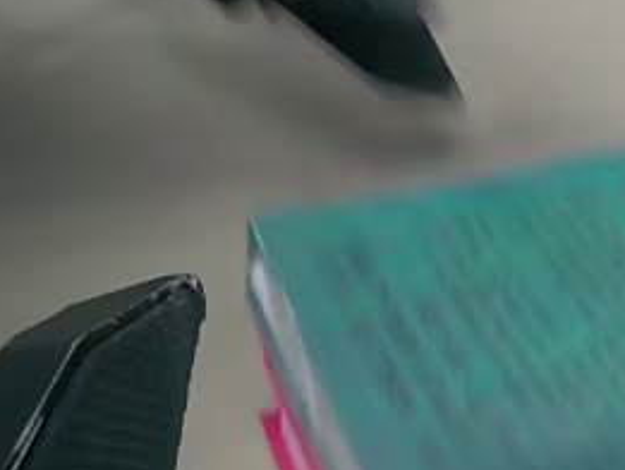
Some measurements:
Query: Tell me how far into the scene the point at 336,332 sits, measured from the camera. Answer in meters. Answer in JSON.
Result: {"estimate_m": 0.228}
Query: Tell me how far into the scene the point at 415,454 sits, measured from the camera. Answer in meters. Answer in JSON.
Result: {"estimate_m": 0.206}
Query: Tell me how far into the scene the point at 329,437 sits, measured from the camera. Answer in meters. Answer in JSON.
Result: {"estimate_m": 0.217}
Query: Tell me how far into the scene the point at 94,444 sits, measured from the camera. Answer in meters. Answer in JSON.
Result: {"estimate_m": 0.077}
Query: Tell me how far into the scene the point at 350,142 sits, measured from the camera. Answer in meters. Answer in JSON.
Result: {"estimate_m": 0.335}
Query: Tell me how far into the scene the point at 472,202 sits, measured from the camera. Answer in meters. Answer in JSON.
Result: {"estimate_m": 0.263}
